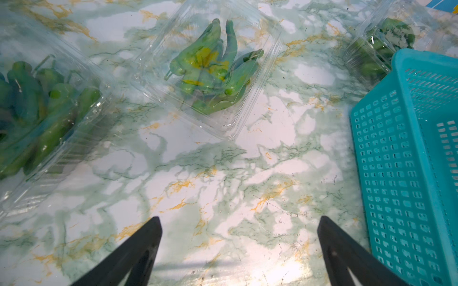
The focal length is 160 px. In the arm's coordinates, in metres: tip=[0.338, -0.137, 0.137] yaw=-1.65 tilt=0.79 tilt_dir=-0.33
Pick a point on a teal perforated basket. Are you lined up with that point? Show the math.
Teal perforated basket: at (406, 148)
Where the gripper would land if it went straight down: (213, 203)
Gap right in the image ≈ 0.213 m
Gap up in the image ≈ 0.059 m
Image right, in the arm's axes = (cos(yaw), sin(yaw)) = (cos(-1.65), sin(-1.65)) = (-0.079, -0.997)
Image up, in the arm's axes = (-sin(yaw), cos(yaw)) = (0.997, -0.079)
Move = gap right × image right + gap up × image up = 0.213 × (-0.079, -0.997) + 0.059 × (0.997, -0.079) = (0.042, -0.217) m
New position = tip + move = (0.338, -0.137) + (0.042, -0.217) = (0.380, -0.354) m
Length of the move = √(0.042² + (-0.217)²) = 0.221 m
Lined up (within 0.02 m)? 0.221 ≥ 0.02, so no
